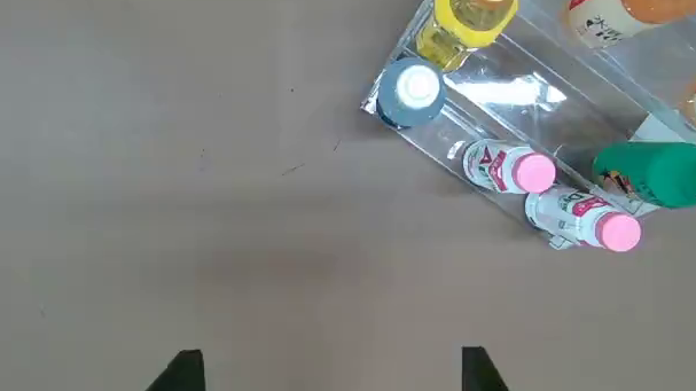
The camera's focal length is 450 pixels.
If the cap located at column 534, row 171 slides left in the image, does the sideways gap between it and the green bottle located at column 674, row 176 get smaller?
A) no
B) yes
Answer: A) no
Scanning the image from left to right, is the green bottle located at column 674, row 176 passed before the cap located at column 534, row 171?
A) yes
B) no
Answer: B) no
